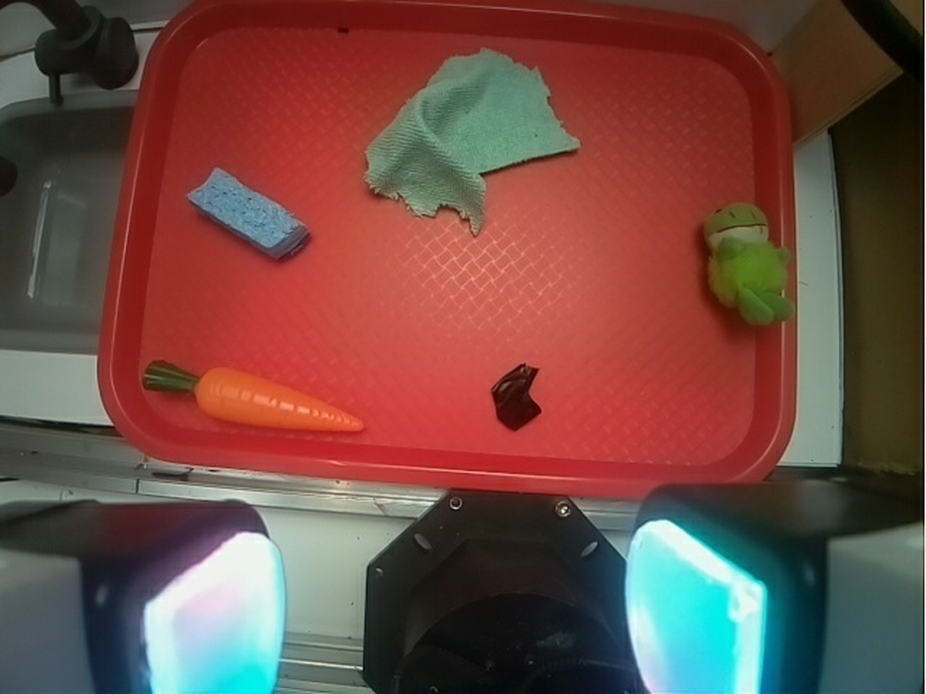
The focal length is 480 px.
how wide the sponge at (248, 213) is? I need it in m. Somewhere near 0.027 m.
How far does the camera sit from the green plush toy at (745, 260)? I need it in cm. 25.6 cm.
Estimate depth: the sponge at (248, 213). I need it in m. It's 0.269 m away.
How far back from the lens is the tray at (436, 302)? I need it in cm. 28.5 cm from the camera.
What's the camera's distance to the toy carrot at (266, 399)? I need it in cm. Looks like 27.0 cm.
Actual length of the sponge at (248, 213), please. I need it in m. 0.067 m end to end.
